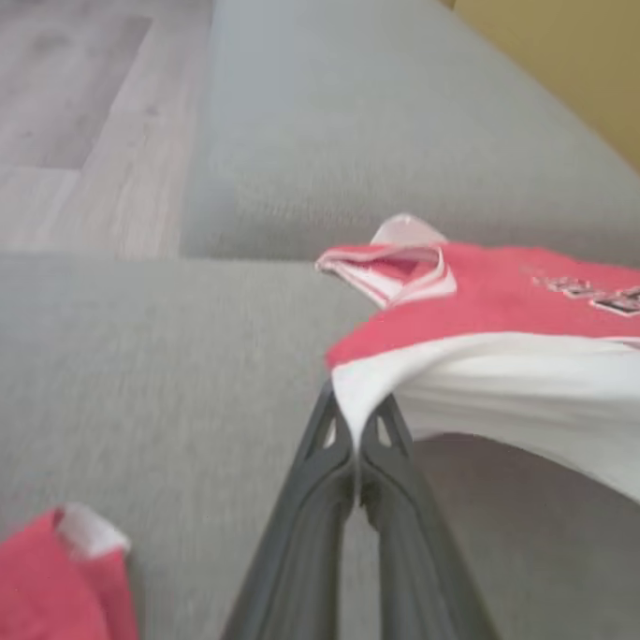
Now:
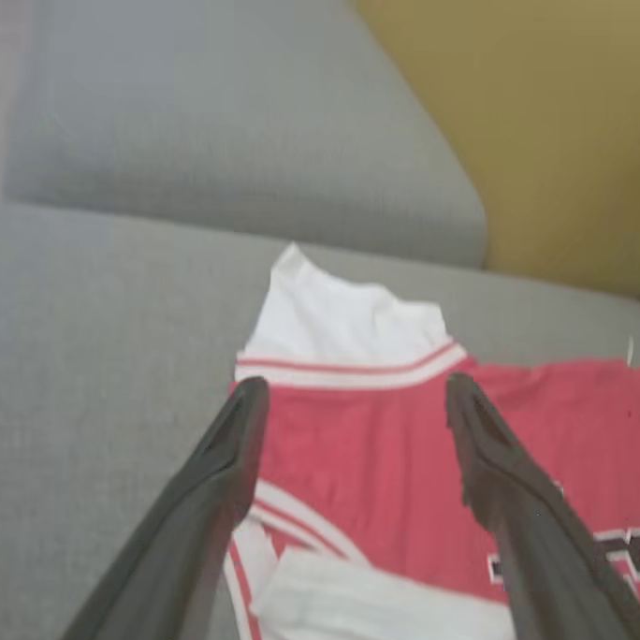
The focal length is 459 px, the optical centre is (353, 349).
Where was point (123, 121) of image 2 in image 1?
[287, 169]
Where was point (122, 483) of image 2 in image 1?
[342, 571]
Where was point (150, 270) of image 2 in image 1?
[337, 314]
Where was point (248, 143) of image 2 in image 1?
[408, 175]
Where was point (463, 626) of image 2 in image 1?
out of view
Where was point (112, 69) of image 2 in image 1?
[273, 123]
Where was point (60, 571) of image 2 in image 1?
out of view
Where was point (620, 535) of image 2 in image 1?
out of view
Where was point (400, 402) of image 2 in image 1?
out of view
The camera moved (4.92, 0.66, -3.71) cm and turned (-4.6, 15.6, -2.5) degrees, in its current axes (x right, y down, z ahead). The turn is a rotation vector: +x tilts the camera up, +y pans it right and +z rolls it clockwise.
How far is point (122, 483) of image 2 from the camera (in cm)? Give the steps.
Same point in image 1: (342, 571)
Lens distortion: small
Corrected for the turn = (342, 571) rotated by (4.6, -15.6, 2.5) degrees = (206, 533)
Disparity in x = 206 − 122 = 84 px
Pixels from centre = 206 − 353 = -147 px
Depth = (focal length × move right − pixels from centre × move ahead) / disparity = (459 × 4.92 − (-147) × (-3.71)) / 84 = (2258.28 − 545.37) / 84 = 1712.91 / 84 = 20.4 cm
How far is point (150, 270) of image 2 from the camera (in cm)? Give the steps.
Same point in image 1: (337, 314)
Lens distortion: small
Corrected for the turn = (337, 314) rotated by (4.6, -15.6, 2.5) degrees = (209, 270)
Disparity in x = 209 − 150 = 59 px
Pixels from centre = 209 − 353 = -144 px
Depth = (focal length × move right − pixels from centre × move ahead) / disparity = (459 × 4.92 − (-144) × (-3.71)) / 59 = (2258.28 − 534.24) / 59 = 1724.04 / 59 = 29.2 cm
